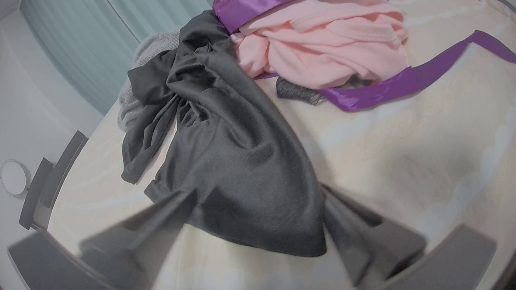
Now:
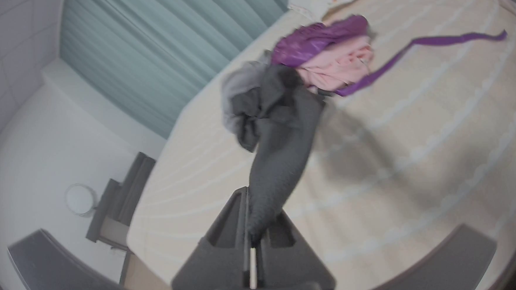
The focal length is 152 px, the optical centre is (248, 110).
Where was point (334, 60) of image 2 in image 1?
[332, 17]
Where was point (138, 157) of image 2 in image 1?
[76, 137]
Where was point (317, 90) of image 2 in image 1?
[280, 85]
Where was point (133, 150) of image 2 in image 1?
[72, 128]
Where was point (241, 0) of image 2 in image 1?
out of view
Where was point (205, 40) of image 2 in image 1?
[166, 12]
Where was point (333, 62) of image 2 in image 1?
[332, 20]
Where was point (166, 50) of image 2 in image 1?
[121, 17]
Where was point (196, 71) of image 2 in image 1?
hidden
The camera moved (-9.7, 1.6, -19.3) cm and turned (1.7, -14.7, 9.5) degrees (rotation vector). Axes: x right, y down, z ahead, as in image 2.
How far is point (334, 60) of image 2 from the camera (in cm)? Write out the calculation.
Match in image 1: (332, 17)
Lens distortion: too large to triangulate
Estimated depth ≈ 28.2 cm
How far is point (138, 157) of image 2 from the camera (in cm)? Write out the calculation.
Match in image 1: (76, 137)
Lens distortion: too large to triangulate
Estimated depth ≈ 215.2 cm
